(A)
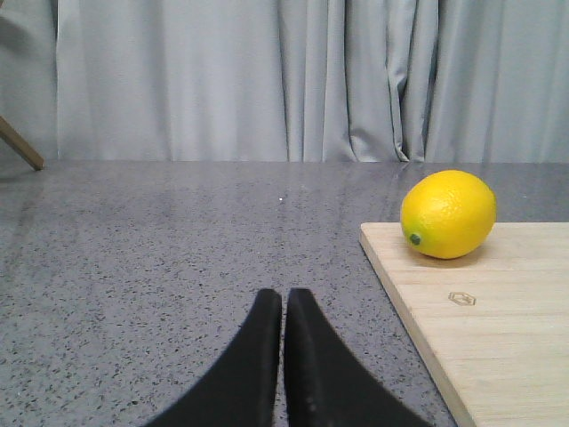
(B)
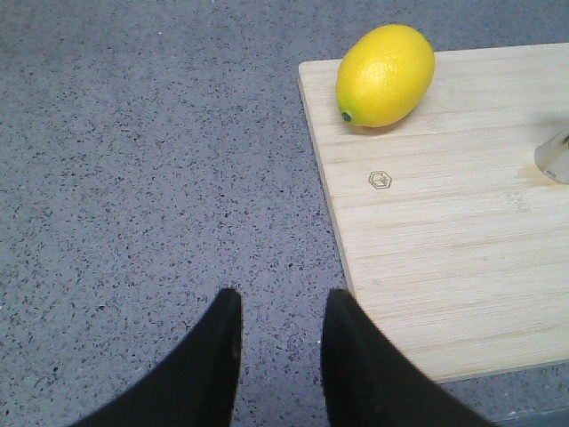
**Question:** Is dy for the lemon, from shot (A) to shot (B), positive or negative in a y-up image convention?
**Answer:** positive

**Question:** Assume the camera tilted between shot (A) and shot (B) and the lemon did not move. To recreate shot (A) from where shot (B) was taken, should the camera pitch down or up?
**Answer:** up

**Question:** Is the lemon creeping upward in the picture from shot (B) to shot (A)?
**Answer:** no

